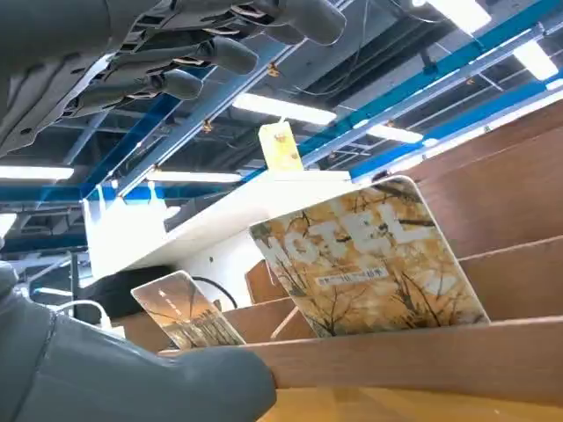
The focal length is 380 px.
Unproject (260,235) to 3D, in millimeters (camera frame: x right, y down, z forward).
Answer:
(-7, 8, 117)

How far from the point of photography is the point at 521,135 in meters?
0.205

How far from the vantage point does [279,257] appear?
117 millimetres

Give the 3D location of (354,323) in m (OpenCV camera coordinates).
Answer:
(0.022, 0.034, 0.113)

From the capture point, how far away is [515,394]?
0.277 feet

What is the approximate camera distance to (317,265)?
110mm

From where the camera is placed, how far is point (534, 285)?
0.346 ft

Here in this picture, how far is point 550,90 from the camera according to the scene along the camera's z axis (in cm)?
341.3

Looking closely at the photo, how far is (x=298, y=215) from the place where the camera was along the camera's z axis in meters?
0.105

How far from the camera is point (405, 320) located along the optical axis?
0.102 meters

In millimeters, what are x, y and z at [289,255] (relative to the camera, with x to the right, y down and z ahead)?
(2, 13, 115)

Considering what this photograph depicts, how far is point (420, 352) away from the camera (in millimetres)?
98
